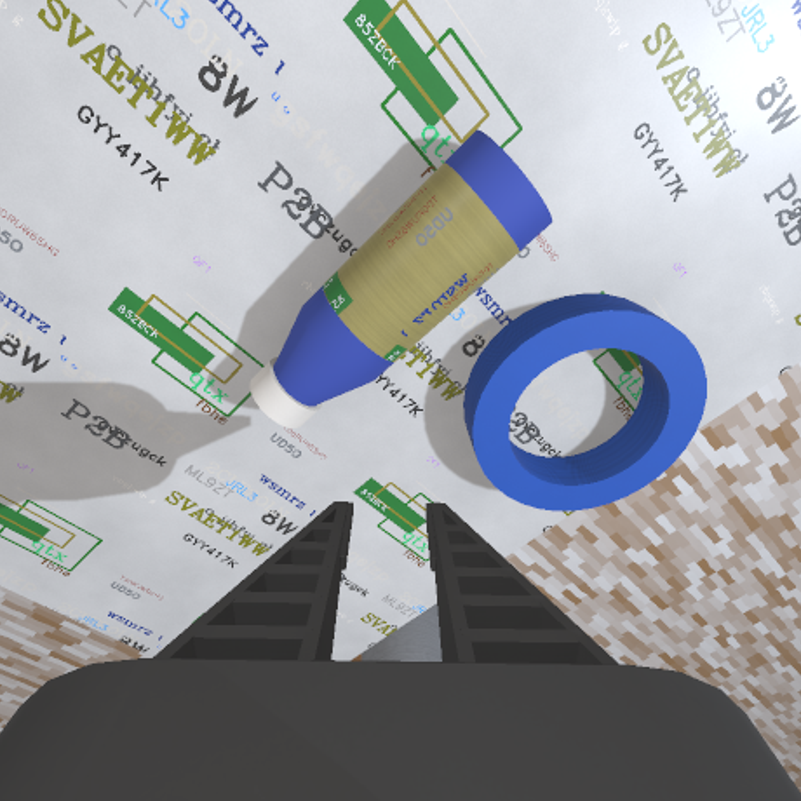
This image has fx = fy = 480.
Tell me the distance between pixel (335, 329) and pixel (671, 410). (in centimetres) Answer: 16.2
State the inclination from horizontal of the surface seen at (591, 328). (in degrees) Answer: 0
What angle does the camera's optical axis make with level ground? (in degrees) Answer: 60
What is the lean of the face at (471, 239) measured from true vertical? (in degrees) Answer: 90
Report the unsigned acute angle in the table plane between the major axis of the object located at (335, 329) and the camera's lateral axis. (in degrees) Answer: 43
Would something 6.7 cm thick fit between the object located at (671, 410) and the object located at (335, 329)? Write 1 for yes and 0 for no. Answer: 0
